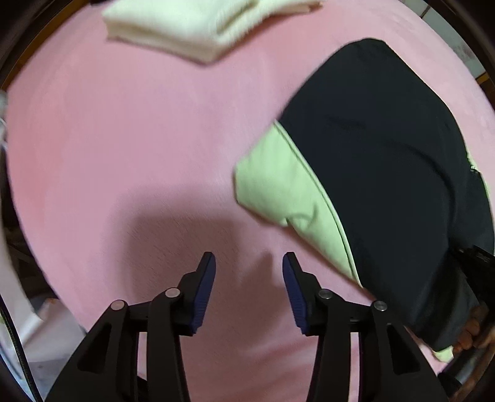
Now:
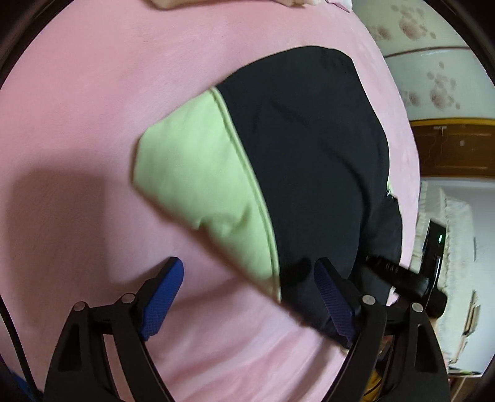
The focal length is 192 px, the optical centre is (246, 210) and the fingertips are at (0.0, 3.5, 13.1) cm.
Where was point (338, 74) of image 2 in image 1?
[379, 63]
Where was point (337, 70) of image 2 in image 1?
[376, 58]
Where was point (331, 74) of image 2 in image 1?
[373, 65]
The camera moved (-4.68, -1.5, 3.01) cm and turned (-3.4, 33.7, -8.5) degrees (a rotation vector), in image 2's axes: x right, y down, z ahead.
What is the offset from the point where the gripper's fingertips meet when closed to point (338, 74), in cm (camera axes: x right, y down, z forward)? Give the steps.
Same point in image 1: (379, 63)
Lens distortion: too large to triangulate
Depth by eye ≈ 16.8 cm
Right of the camera ≈ 11.0 cm
Down from the camera ≈ -16.4 cm
Offset = (right, down, depth) - fingertips = (11.0, -16.4, 16.8) - (0.0, 3.5, 13.1) = (11.0, -19.9, 3.7) cm
Between the fingers? no
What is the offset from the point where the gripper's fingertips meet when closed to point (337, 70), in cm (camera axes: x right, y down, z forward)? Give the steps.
Same point in image 1: (376, 58)
Lens distortion: too large to triangulate
Depth by eye ≈ 16.8 cm
Right of the camera ≈ 11.1 cm
Down from the camera ≈ -17.2 cm
Offset = (right, down, depth) - fingertips = (11.1, -17.2, 16.8) - (0.0, 3.5, 13.1) = (11.1, -20.7, 3.7) cm
Between the fingers? no
